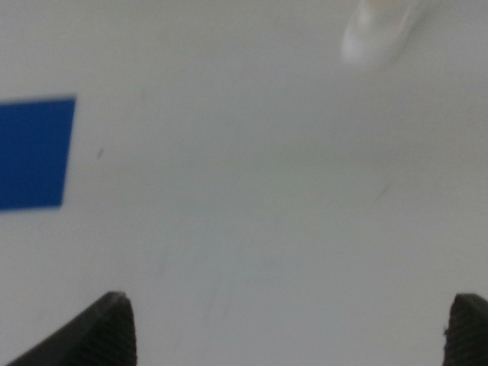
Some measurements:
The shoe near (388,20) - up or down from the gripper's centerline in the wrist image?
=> up
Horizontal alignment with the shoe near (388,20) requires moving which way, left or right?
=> right
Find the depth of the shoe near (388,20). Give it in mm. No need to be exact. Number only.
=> 426
